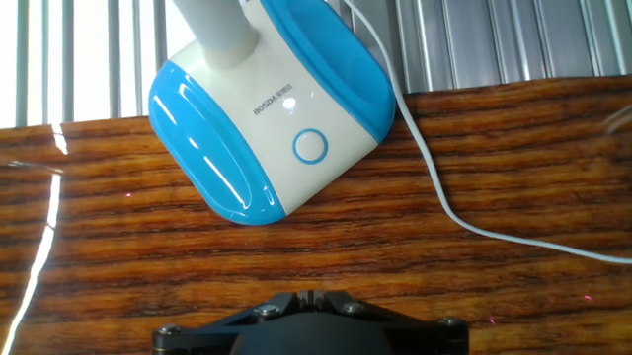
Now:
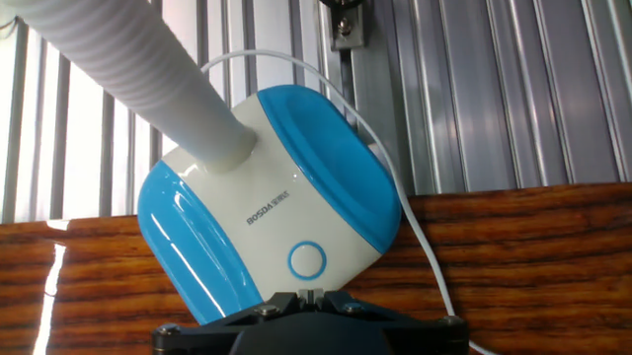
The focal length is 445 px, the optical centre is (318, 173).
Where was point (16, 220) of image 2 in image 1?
[29, 123]
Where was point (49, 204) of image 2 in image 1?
[60, 108]
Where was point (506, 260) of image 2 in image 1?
[491, 148]
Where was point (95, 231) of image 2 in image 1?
[106, 132]
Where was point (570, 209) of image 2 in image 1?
[549, 101]
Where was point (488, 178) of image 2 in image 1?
[475, 76]
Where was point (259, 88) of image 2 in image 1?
out of view
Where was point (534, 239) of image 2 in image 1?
[517, 128]
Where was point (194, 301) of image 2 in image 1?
[206, 186]
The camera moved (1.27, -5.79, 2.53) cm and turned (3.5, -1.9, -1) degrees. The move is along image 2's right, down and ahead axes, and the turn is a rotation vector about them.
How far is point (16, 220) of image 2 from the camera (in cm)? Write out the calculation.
In image 1: (29, 123)
Lens distortion: small
With the camera's turn undone = (29, 123) rotated by (-3.5, 1.9, 1) degrees = (52, 146)
Disparity in y = 146 − 220 = -74 px
Pixels from centre = 146 − 173 = -27 px
Depth = (focal length × move down − pixels from centre × move ahead) ÷ disparity = (445 × (-5.79) − (-27) × 2.53) ÷ (-74) = (-2576.55 − (-68.31)) ÷ (-74) = -2508.24 ÷ (-74) = 33.9 cm
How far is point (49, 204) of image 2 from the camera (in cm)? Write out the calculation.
In image 1: (60, 108)
Lens distortion: small
With the camera's turn undone = (60, 108) rotated by (-3.5, 1.9, 1) degrees = (82, 132)
Disparity in y = 132 − 204 = -72 px
Pixels from centre = 132 − 173 = -41 px
Depth = (focal length × move down − pixels from centre × move ahead) ÷ disparity = (445 × (-5.79) − (-41) × 2.53) ÷ (-72) = (-2576.55 − (-103.73)) ÷ (-72) = -2472.82 ÷ (-72) = 34.3 cm
